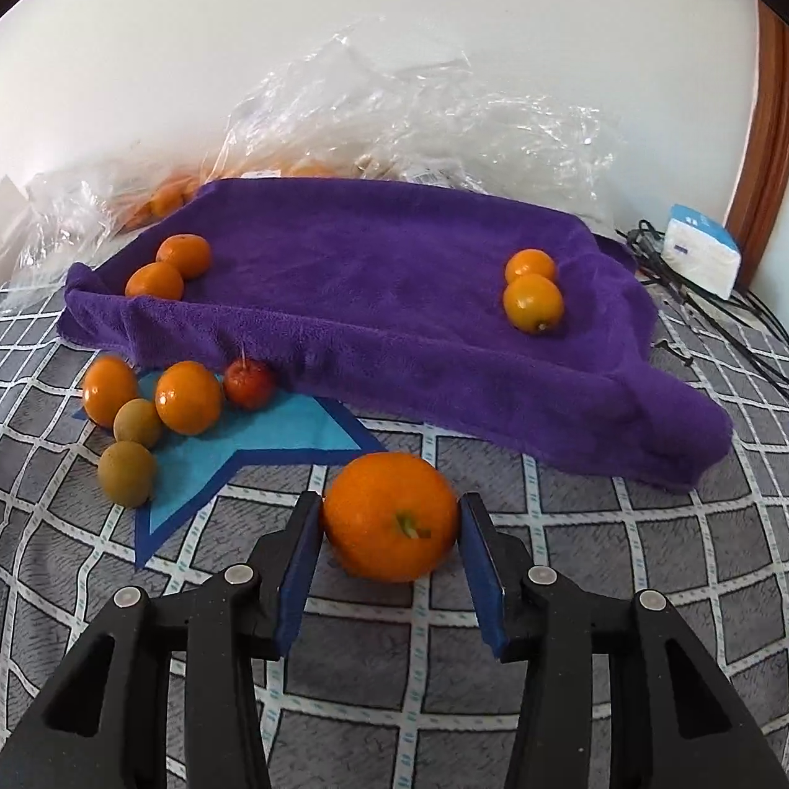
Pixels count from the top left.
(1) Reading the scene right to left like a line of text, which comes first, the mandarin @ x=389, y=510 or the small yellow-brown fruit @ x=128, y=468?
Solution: the mandarin
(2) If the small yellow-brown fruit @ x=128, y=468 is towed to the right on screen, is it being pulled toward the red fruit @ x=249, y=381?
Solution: yes
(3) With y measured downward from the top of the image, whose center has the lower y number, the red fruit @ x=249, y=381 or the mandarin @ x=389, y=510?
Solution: the red fruit
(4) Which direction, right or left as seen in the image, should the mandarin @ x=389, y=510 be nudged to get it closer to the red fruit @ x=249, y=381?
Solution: left
